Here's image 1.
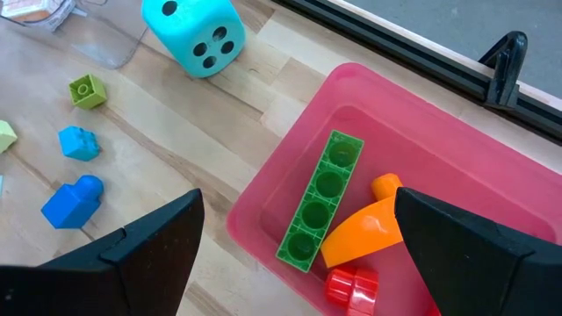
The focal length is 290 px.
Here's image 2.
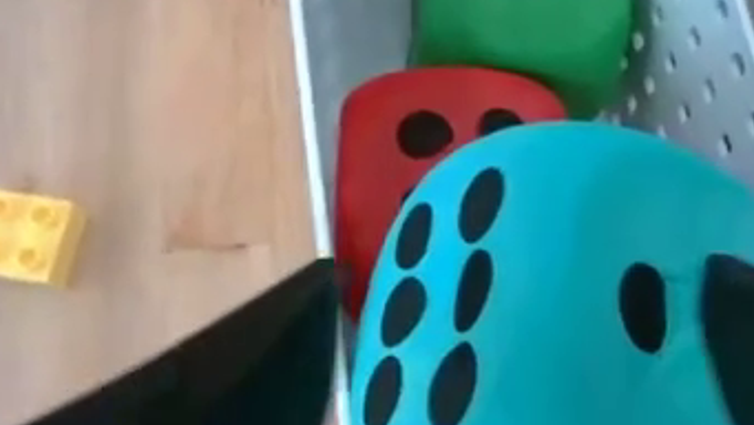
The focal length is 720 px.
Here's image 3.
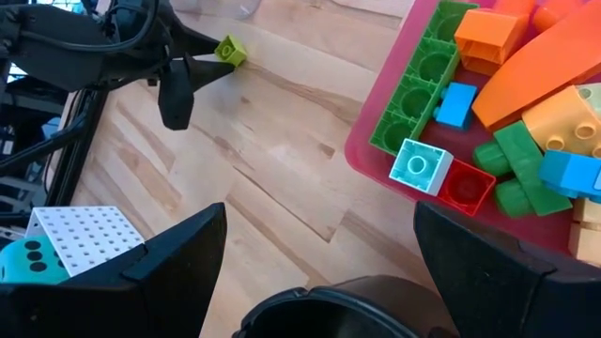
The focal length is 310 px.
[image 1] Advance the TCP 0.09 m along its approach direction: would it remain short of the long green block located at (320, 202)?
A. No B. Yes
B
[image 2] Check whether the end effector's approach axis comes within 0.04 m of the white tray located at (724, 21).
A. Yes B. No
B
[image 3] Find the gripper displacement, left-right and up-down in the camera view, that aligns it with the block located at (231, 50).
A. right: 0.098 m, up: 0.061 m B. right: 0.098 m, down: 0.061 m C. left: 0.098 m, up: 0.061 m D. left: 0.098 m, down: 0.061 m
C
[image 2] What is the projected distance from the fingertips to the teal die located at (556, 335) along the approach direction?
0.006 m.
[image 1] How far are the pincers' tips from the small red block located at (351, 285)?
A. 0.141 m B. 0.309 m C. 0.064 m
A
